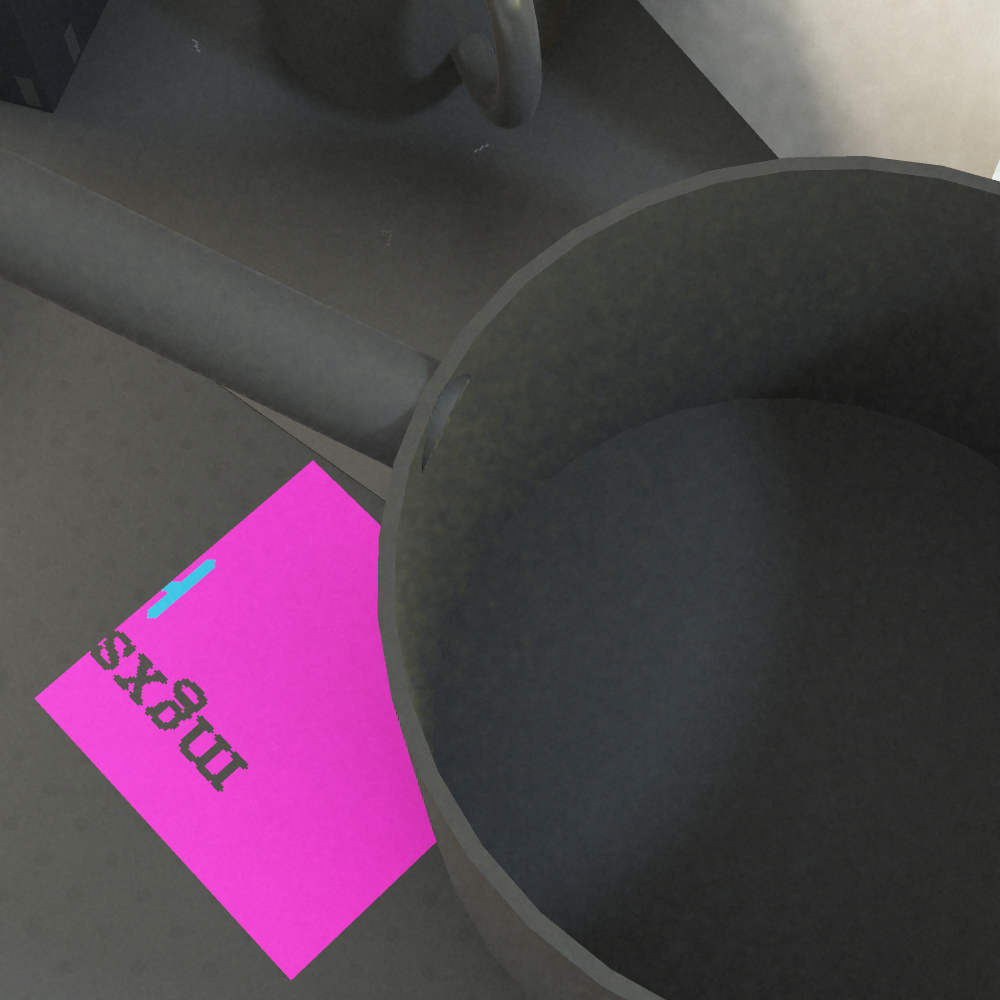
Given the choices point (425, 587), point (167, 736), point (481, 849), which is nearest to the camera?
point (481, 849)

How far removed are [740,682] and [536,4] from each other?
176 mm

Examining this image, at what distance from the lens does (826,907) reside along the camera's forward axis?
0.385 metres

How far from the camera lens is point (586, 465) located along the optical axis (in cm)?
42.7

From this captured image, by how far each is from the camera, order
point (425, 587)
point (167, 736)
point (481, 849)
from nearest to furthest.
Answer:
1. point (481, 849)
2. point (425, 587)
3. point (167, 736)

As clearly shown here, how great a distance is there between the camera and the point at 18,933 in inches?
15.34

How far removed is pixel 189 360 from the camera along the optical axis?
1.109ft

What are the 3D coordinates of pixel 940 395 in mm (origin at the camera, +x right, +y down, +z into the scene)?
(99, -24, 415)

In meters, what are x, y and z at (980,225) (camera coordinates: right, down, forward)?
(0.093, -0.053, 0.358)

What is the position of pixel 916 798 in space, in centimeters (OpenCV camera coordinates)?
(8.9, 6.4, 39.4)

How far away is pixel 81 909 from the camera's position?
1.284ft

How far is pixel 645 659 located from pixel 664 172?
131 mm

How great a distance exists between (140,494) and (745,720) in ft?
0.489

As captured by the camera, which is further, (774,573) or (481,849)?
(774,573)

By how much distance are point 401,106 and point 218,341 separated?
155mm

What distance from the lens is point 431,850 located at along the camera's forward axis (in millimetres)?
396

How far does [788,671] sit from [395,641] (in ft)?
0.406

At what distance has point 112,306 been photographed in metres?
0.335

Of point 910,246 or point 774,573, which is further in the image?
point 774,573

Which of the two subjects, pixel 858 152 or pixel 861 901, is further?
pixel 858 152

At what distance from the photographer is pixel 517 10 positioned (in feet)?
1.294

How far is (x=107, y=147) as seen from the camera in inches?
18.46

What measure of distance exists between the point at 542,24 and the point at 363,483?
129mm
